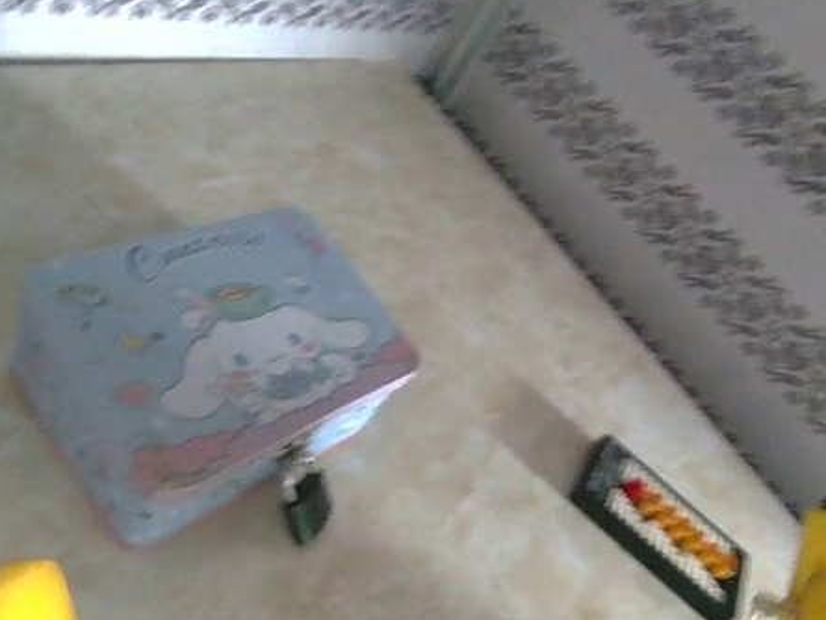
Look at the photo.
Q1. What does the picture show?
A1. A light-blue tin with a white long-eared cartoon character and a dark padlock sits on a beige mottled surface near a small dark tray of white, orange and red pieces, with yellow gripper tips at the bottom corners.

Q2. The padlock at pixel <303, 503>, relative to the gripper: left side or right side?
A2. left

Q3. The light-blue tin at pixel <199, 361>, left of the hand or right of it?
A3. left

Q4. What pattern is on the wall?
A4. The wall has pale stripes alternating with bands of grey, leafy or floral-looking print.

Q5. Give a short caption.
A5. Locked cartoon tin beside a small tray

